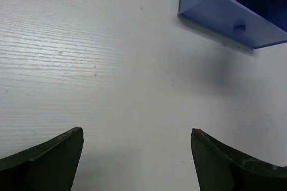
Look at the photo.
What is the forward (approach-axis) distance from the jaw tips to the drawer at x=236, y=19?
Projected onto the approach axis, the distance from the fingertips to the drawer at x=236, y=19 comes to 0.232 metres.
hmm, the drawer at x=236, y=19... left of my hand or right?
The side of the gripper that the drawer at x=236, y=19 is on is the right.
